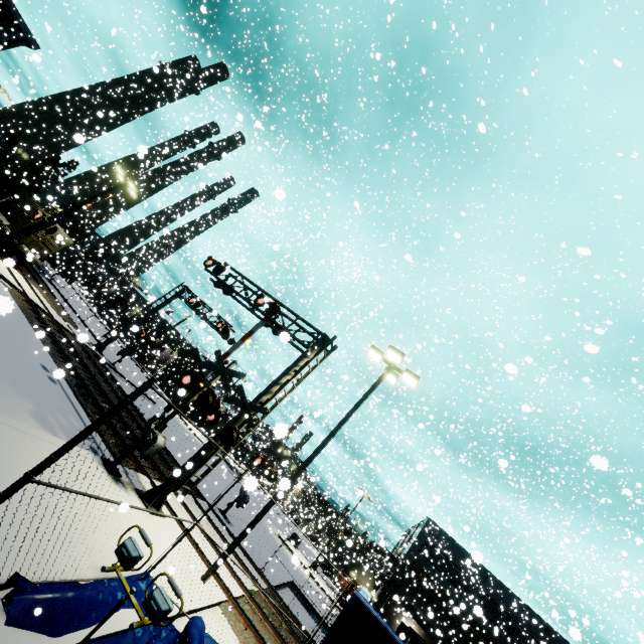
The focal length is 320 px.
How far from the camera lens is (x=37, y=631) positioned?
423 cm

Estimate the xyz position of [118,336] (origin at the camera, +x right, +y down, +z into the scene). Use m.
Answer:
(-17.18, 1.23, 27.16)

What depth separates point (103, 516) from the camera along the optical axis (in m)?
7.77

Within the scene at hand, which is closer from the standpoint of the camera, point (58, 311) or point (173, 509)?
point (173, 509)

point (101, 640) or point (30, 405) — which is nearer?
point (101, 640)

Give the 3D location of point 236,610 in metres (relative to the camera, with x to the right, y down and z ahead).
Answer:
(-2.69, 9.11, 10.18)

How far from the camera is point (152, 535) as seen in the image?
30.3 ft

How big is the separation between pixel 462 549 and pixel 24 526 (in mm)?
51883

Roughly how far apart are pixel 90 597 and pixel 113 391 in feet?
58.0

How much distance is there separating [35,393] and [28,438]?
395cm

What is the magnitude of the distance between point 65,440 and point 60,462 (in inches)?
92.7

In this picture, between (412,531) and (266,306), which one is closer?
(266,306)

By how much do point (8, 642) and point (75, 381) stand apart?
1368cm

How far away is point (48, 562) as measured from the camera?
5.28 meters

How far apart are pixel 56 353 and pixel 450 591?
5004 cm

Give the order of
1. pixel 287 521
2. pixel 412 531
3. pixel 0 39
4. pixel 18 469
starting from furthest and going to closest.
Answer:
pixel 287 521, pixel 412 531, pixel 0 39, pixel 18 469

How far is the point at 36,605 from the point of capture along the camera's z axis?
14.1ft

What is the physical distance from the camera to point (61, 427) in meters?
10.4

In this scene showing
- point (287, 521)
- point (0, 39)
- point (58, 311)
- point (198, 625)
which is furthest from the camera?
point (287, 521)

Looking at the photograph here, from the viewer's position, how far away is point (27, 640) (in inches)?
159

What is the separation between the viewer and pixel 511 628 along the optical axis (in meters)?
38.2

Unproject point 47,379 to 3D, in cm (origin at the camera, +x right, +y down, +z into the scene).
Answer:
(-1075, 227, 1262)

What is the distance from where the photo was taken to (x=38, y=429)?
9.05 meters
